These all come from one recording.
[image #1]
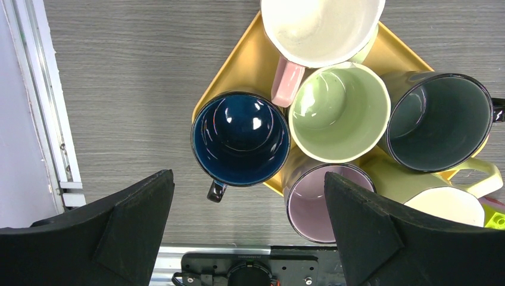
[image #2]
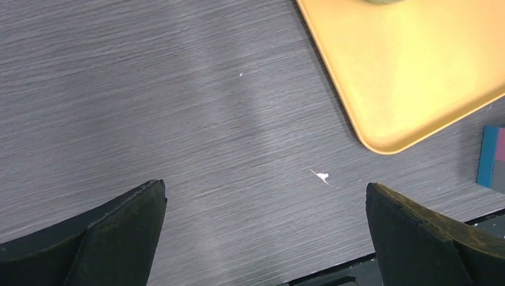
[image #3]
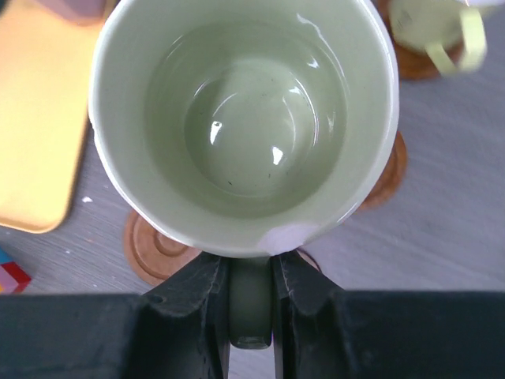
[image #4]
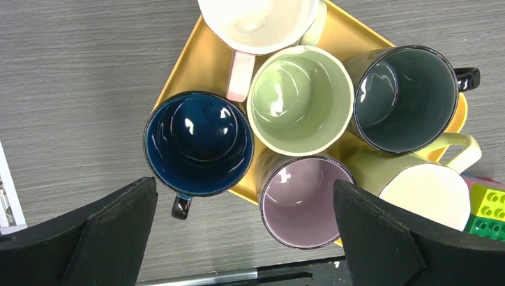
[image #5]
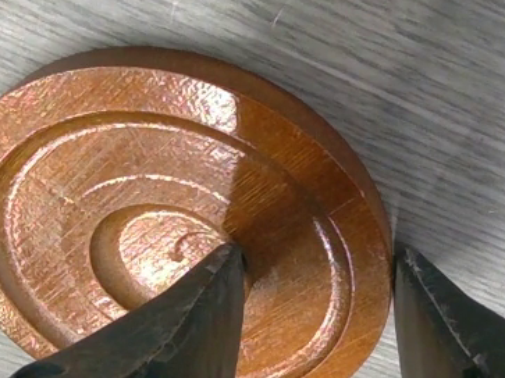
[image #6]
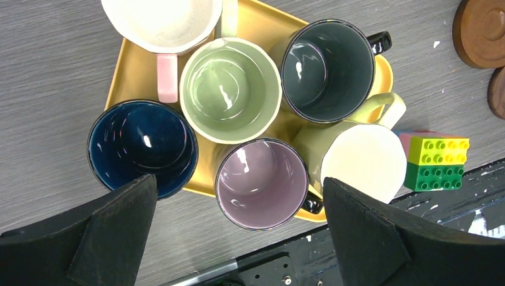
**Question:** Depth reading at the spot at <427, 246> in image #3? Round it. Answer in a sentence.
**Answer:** It's 0.35 m away.

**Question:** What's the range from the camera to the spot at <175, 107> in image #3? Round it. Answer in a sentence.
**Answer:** The spot at <175, 107> in image #3 sits about 0.13 m away.

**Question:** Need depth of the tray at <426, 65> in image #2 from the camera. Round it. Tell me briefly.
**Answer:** Depth: 0.33 m.

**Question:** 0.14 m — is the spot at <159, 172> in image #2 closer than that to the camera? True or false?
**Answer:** false

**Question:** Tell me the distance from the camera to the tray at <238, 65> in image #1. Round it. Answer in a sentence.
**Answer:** It's about 0.29 m away.

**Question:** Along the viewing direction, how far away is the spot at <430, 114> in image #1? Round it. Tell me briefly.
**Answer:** 0.28 m.

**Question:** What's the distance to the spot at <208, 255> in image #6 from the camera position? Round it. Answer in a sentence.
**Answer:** The depth is 0.36 m.

